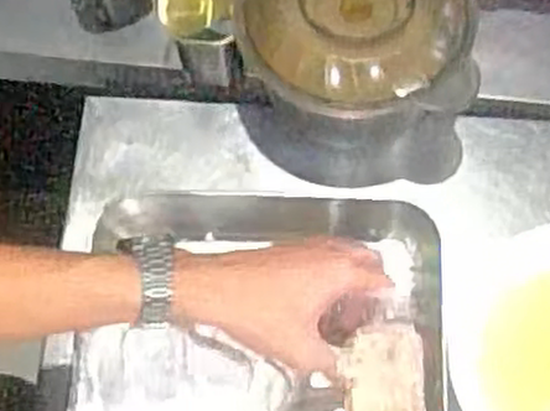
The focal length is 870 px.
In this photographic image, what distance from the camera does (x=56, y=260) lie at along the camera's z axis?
1.594ft

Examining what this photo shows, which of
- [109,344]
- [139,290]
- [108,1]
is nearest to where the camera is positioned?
[139,290]

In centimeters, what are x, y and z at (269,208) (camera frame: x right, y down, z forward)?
(-0.4, 0.2, 67.2)

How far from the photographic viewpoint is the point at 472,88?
1.985 ft

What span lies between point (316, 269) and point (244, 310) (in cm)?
5.2

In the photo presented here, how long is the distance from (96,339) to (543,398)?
31.1 centimetres

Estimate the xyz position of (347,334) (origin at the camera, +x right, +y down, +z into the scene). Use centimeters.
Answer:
(5.0, 9.0, 60.5)

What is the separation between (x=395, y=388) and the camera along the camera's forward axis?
1.961 ft

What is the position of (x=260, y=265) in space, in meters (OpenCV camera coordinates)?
(-0.009, 0.037, 0.538)

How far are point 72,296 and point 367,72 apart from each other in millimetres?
267

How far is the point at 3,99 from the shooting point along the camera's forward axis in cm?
81.1

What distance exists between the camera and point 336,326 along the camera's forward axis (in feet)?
1.984

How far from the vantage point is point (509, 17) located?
733mm

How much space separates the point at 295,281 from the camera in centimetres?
53.6

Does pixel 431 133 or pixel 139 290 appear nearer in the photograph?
pixel 139 290

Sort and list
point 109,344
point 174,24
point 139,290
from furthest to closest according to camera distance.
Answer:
1. point 174,24
2. point 109,344
3. point 139,290

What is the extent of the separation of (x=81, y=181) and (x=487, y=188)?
330 millimetres

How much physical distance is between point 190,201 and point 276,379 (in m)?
0.146

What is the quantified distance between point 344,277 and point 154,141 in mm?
255

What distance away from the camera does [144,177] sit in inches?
28.19

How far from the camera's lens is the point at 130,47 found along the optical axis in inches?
30.01

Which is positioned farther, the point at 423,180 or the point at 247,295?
the point at 423,180

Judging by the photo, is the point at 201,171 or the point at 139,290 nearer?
the point at 139,290
